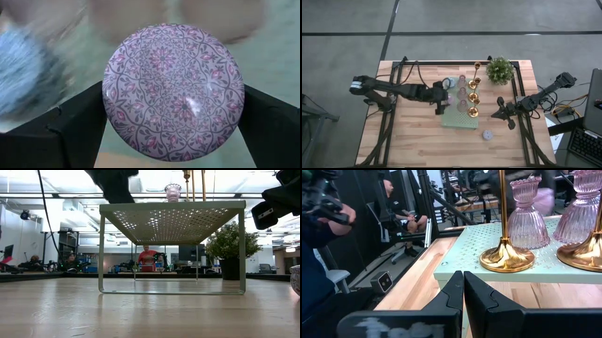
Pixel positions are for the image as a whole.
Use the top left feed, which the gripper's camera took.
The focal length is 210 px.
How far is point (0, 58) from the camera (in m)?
0.138
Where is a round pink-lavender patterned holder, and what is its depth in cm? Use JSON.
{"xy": [173, 100], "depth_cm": 8.2}
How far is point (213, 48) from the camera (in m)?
0.090
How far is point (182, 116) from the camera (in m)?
0.080
